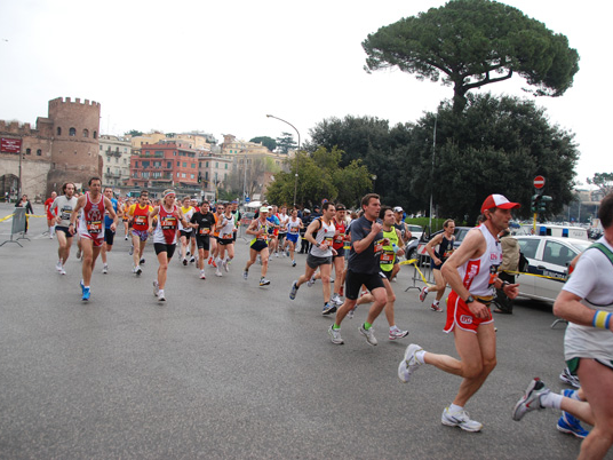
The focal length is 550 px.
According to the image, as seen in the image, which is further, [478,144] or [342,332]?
[478,144]

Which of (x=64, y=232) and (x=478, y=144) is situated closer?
(x=64, y=232)

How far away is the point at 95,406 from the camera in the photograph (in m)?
4.27

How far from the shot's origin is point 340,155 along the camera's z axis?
47570mm

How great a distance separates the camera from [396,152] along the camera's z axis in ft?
144

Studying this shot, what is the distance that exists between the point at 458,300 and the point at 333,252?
230 inches

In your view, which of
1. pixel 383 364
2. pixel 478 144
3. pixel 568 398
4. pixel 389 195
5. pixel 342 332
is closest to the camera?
pixel 568 398

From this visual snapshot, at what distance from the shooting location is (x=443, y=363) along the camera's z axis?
4.32 m

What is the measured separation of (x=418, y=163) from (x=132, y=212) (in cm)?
2717

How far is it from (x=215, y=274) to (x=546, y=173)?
2573 centimetres

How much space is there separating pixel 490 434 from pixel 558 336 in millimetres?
4648

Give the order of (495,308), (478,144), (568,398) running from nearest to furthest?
1. (568,398)
2. (495,308)
3. (478,144)

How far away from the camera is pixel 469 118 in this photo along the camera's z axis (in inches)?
1331

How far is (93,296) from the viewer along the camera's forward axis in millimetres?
9265

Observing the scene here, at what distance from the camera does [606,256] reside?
3.11m

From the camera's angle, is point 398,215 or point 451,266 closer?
point 451,266

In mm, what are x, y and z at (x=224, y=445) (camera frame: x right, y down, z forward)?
(-544, 1436, 3652)

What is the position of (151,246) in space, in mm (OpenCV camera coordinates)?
(-6139, 658, 21804)

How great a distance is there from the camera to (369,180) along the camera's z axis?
46076 millimetres

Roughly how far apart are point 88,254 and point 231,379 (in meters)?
4.56

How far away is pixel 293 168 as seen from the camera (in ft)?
143

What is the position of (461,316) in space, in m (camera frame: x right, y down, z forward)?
(1.19, 0.66, 4.16)

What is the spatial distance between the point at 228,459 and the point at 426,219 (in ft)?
115
